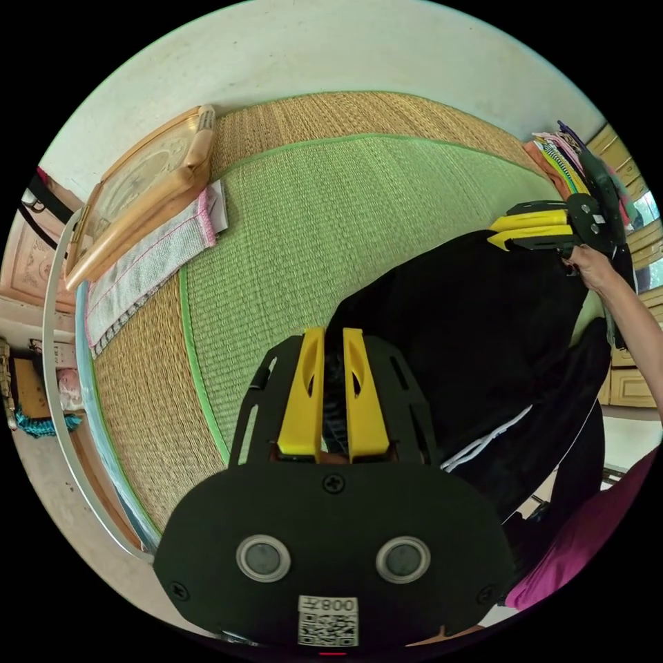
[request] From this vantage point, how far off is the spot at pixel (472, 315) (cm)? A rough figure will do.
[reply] Roughly 23 cm.
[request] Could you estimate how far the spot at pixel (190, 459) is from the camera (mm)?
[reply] Roughly 219 mm.
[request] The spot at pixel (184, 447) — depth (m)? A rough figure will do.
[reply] Roughly 0.22 m.
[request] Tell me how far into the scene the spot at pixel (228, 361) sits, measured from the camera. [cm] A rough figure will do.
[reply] Roughly 23 cm.
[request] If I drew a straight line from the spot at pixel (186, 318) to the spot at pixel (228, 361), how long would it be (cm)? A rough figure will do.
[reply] Roughly 10 cm.
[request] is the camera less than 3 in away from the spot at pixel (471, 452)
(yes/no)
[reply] No.
